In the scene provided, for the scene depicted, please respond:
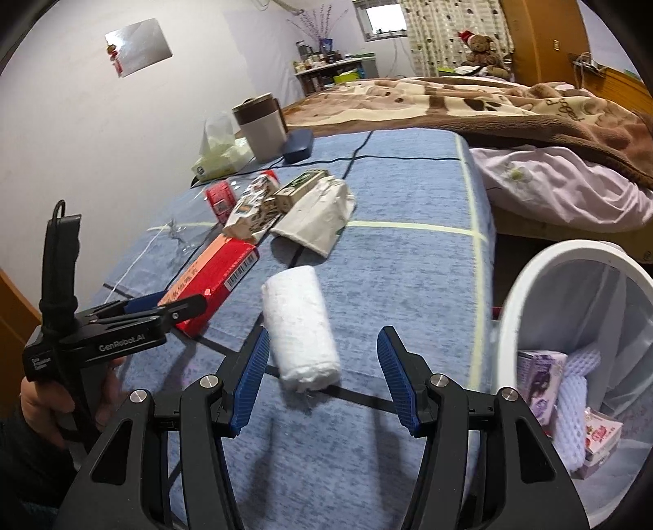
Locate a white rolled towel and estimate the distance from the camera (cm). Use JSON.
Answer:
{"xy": [302, 326], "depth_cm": 15.2}

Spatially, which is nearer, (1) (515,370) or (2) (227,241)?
(1) (515,370)

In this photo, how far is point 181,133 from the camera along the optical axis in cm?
119.4

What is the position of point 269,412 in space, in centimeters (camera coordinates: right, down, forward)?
(-3.2, 9.1, 14.1)

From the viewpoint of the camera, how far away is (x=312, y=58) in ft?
6.225

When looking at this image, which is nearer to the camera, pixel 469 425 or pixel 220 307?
pixel 469 425

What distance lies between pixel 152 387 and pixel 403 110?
0.915 metres

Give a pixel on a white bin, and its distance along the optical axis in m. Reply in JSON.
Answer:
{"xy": [531, 285], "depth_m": 0.133}

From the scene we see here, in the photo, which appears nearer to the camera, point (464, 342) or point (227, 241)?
point (464, 342)

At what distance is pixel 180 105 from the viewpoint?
1124 millimetres

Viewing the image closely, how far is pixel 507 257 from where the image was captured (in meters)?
0.540

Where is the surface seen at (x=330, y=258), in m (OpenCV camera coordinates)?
(0.010, -0.011, 0.222)

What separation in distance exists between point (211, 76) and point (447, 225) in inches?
73.72

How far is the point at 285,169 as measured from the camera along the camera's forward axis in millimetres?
401

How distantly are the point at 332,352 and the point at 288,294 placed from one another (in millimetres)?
53

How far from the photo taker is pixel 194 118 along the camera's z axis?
124.4 centimetres

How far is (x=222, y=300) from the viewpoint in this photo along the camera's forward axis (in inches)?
8.77

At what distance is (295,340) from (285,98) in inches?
96.05

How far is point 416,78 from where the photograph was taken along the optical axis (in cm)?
126.9

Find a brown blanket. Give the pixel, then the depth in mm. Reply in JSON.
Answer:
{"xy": [490, 102], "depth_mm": 561}
